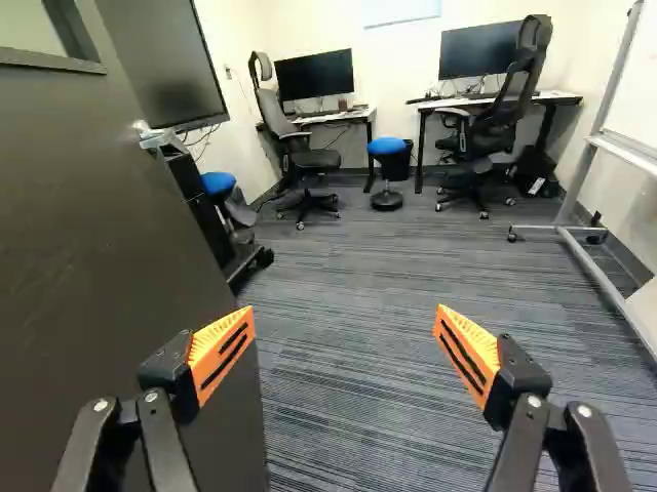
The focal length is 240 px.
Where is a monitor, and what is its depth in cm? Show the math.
Pixel: (324, 74)
Endpoints: (278, 81), (352, 70)
Size in the image = √((352 - 278)² + (81 - 70)²) = 75 px
True size ≈ 75.1 cm
Depth = focal length × true size / size in the image = 240 × 75.1 / 75 = 240.3 cm
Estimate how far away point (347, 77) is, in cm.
236.1
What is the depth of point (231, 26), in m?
2.190
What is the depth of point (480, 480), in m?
0.741
